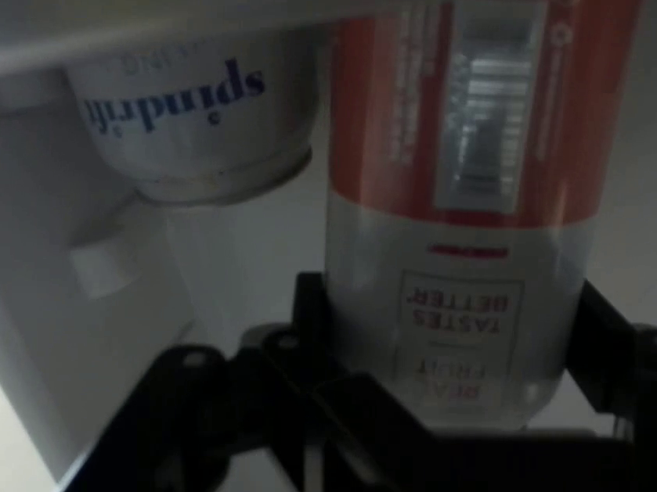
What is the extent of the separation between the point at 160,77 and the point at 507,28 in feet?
0.244

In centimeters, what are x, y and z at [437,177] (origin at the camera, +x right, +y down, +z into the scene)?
(2.2, -1.4, 11.4)

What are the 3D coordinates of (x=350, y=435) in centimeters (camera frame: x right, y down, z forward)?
(0.3, 2.9, 8.7)

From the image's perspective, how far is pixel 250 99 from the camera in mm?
136

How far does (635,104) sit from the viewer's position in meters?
0.181

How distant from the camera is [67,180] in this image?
0.174 metres

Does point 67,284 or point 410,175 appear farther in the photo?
point 67,284

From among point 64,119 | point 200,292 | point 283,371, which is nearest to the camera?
point 283,371

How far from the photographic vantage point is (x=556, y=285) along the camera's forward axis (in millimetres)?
124

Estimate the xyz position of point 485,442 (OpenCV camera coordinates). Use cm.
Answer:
(2.6, 3.2, 9.5)

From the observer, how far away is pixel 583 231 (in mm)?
123

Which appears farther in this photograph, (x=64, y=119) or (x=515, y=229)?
(x=64, y=119)

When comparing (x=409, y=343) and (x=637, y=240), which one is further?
(x=637, y=240)

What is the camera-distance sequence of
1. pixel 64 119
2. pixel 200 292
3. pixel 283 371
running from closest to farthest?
pixel 283 371 < pixel 64 119 < pixel 200 292

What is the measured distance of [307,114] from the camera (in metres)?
0.154

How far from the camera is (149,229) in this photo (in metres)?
0.205

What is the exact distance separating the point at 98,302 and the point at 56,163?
0.154 feet

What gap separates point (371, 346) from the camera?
0.434ft

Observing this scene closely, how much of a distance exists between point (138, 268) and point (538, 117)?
0.460 feet

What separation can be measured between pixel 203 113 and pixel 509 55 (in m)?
0.069

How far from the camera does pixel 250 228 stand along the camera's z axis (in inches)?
8.67

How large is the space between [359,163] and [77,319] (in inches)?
4.31

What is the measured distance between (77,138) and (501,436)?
0.148 metres
